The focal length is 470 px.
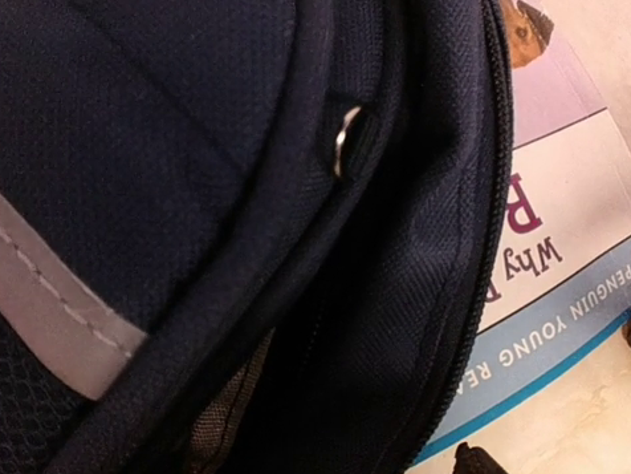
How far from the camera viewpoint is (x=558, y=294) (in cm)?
12.6

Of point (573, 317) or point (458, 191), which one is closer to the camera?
point (458, 191)

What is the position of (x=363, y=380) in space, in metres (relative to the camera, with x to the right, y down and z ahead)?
(0.009, 0.025, 0.080)

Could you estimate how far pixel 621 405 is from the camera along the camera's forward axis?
0.402 feet

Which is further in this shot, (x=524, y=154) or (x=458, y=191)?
(x=524, y=154)

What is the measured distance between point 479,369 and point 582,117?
9.3cm

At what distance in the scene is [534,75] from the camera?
13.9 centimetres

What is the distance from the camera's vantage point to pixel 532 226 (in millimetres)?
128

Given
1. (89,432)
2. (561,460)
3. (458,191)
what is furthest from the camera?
(561,460)

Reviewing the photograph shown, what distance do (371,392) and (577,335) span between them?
8.2cm

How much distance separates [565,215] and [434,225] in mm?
79

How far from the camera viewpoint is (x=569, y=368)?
0.12 m

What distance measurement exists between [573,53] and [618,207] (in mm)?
58

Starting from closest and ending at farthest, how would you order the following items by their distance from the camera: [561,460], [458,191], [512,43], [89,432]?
[89,432] < [458,191] < [561,460] < [512,43]

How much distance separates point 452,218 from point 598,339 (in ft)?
0.29

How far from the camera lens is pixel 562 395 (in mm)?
121

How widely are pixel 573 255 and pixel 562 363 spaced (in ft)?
0.11

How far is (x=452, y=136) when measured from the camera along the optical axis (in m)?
0.07

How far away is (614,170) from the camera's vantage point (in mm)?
137

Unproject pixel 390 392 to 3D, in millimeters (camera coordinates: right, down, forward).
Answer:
(13, 28, 80)

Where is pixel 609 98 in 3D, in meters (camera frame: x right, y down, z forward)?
(0.107, -0.051, 0.143)

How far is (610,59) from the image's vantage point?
14.7 centimetres

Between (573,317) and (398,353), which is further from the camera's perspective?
(573,317)
